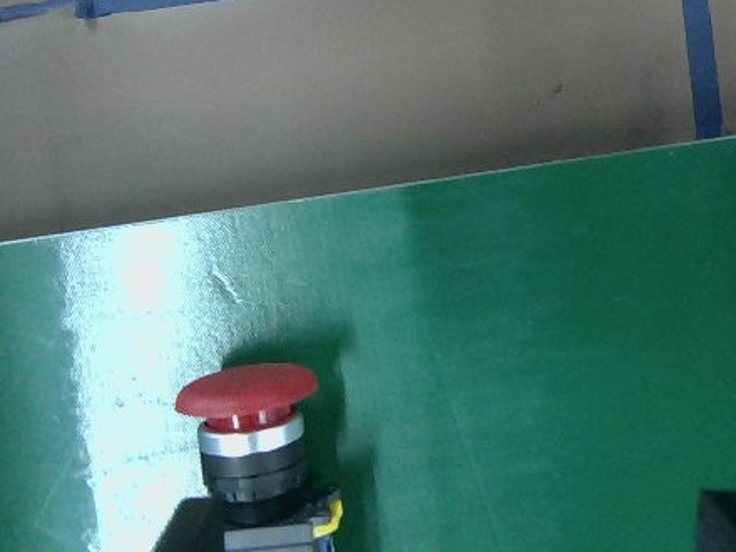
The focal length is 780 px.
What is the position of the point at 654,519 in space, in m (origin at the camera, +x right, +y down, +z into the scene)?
(0.085, 0.072, 0.231)

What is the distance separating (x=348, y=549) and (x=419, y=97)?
16.5 cm

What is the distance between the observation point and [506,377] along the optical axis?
234mm

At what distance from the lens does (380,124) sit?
30.1 cm

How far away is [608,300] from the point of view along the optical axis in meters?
0.229

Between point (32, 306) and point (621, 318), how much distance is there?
0.180 m

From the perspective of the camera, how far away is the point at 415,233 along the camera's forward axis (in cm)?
23.3

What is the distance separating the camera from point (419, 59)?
0.298 metres

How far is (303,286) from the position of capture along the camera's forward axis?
0.238 metres

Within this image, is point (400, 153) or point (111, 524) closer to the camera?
point (111, 524)

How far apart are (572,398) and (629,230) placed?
53 mm

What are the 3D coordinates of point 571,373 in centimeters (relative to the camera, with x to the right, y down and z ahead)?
(6.1, 2.9, 23.2)

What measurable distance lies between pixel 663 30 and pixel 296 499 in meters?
0.214

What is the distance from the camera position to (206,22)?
306 mm

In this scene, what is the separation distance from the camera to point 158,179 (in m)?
0.311

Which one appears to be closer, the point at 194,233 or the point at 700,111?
the point at 194,233

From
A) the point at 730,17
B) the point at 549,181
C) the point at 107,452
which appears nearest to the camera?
the point at 549,181

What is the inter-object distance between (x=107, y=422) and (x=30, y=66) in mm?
156

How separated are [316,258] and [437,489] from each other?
7.8 centimetres

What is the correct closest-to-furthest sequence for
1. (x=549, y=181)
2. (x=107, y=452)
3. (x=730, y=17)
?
(x=549, y=181)
(x=107, y=452)
(x=730, y=17)

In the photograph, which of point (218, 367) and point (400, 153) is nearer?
point (218, 367)

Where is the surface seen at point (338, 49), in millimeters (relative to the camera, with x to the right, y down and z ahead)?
(-12, -89, 301)

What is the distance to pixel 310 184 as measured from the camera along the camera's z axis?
30.5 centimetres
